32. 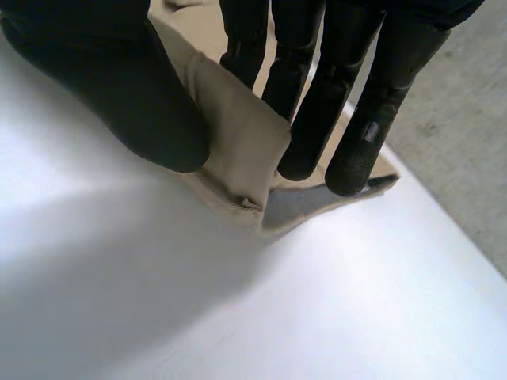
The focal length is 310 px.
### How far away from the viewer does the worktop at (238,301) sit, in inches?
6.9 in

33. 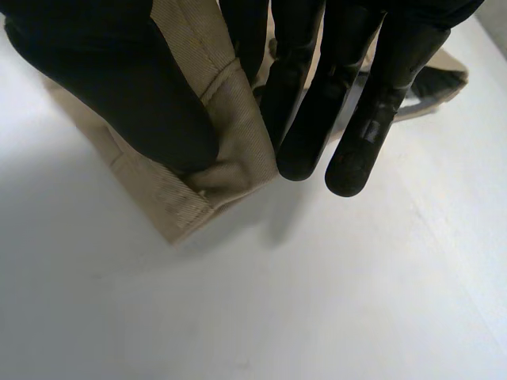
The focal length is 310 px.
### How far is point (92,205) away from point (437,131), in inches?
11.7 in

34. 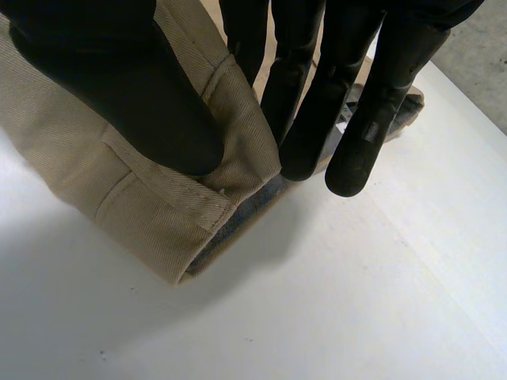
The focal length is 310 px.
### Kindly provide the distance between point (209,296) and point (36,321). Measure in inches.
2.3 in

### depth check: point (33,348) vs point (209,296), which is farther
point (209,296)

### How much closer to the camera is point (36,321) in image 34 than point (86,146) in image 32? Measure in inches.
3.5 in

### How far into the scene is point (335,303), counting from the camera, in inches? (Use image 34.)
6.0 in

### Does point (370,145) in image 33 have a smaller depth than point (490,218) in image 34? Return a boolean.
true

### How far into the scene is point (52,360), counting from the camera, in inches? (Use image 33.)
3.7 in

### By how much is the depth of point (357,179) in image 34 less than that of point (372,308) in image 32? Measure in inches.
5.1 in

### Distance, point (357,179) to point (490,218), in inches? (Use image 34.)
11.2 in

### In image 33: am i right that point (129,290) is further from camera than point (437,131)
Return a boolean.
false

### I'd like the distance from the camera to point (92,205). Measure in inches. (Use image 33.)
4.7 in

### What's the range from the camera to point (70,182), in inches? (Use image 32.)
6.4 in

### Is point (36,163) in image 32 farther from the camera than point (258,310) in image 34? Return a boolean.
true

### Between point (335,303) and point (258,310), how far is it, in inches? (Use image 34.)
1.8 in

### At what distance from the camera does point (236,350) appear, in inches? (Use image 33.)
4.7 in

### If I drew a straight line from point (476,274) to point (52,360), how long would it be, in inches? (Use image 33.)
10.3 in

